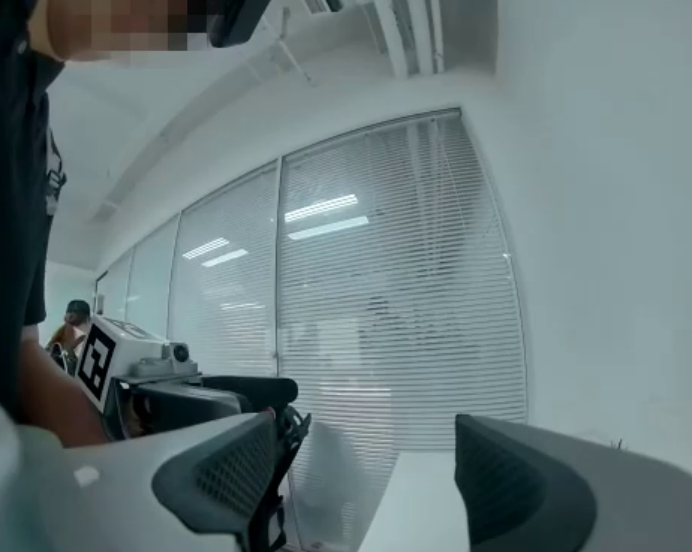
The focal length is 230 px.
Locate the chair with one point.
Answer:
(276, 498)

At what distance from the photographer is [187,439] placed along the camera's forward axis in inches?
1.90

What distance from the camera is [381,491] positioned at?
28.22 inches

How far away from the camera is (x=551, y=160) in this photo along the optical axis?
2.595 ft

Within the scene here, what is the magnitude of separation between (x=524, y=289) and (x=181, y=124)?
3.436m

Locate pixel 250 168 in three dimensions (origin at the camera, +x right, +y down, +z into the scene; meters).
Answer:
(-0.675, -0.772, 1.506)

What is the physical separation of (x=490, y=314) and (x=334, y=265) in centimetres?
71.4

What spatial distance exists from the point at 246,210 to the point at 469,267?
1338mm

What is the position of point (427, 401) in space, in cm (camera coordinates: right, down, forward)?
(31.9, 49.2, 77.1)

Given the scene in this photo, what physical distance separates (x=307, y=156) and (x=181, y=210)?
127.6cm

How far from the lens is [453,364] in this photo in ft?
2.551

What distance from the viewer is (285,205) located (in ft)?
4.255

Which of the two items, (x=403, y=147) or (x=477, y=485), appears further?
(x=403, y=147)

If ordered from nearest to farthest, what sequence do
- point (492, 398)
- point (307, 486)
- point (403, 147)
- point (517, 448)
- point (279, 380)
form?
point (517, 448), point (279, 380), point (492, 398), point (307, 486), point (403, 147)

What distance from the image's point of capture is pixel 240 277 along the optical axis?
1.280 metres

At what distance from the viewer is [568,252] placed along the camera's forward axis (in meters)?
0.690

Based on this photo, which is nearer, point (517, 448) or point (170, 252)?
point (517, 448)

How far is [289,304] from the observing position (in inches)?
43.74
